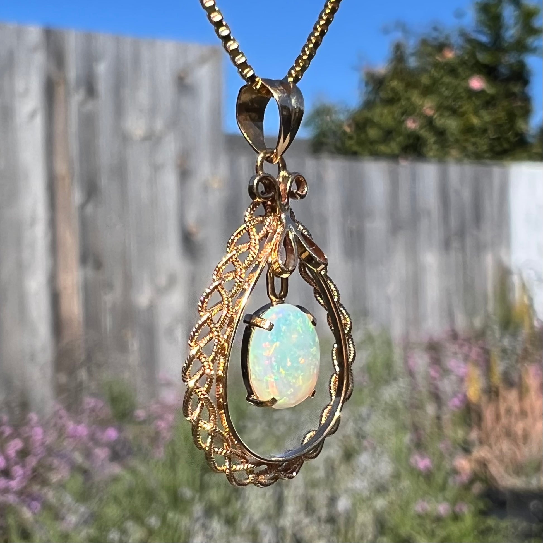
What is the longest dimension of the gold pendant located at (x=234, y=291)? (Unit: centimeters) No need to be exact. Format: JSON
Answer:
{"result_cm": 3}
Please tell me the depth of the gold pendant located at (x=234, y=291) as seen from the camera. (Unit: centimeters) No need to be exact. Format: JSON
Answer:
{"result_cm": 9}
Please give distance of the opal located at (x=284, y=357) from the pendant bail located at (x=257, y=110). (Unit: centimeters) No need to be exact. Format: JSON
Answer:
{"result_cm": 2}
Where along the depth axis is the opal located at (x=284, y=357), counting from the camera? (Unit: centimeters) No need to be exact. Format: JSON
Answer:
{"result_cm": 9}
